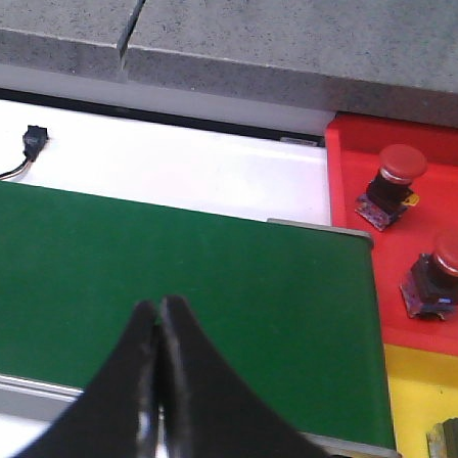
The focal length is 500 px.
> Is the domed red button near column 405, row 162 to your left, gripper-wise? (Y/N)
N
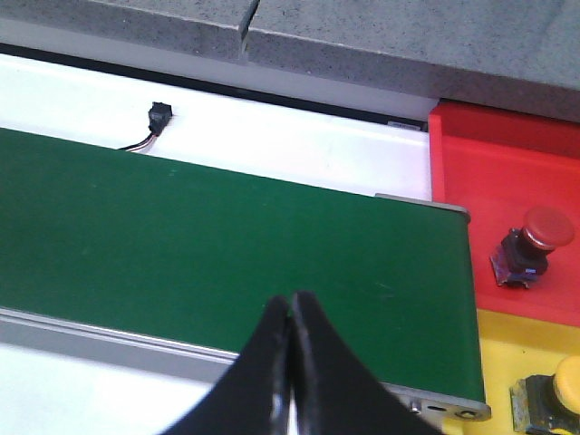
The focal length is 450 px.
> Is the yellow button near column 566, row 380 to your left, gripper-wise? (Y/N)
N
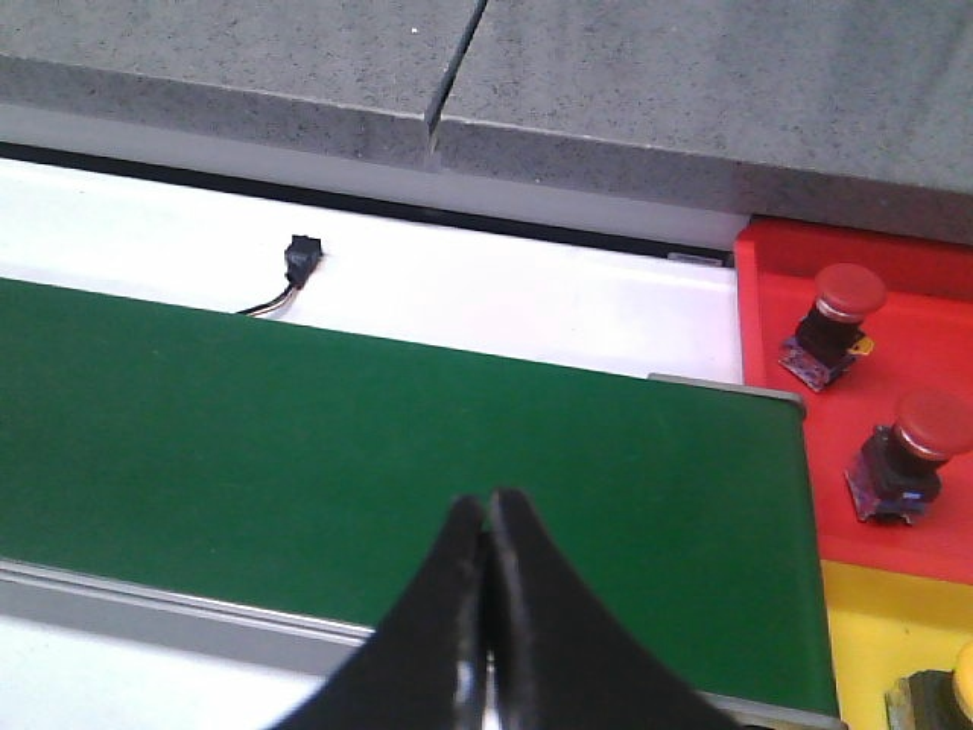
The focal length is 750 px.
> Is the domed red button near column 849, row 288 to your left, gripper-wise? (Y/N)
N
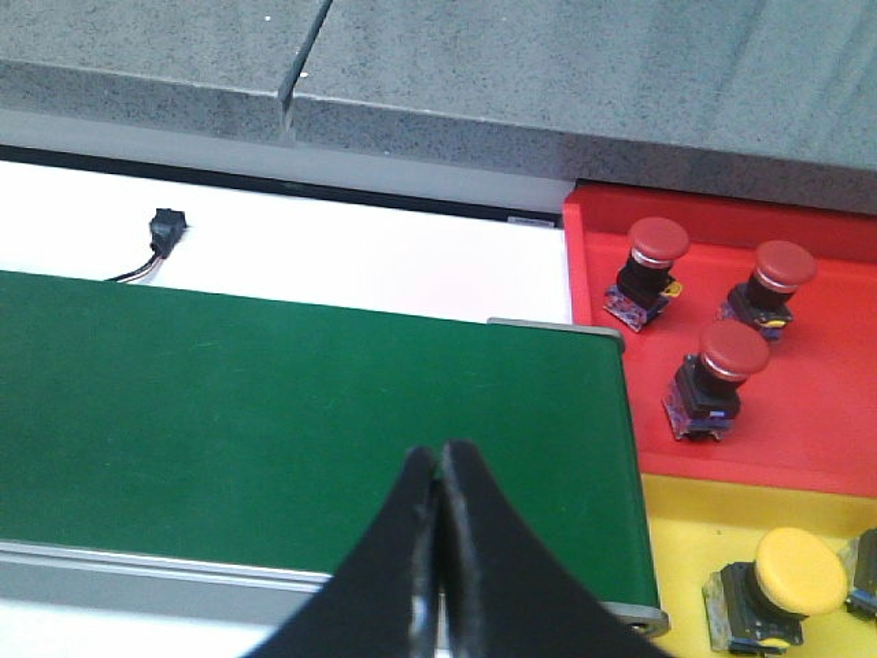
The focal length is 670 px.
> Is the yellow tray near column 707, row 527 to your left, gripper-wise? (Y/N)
N
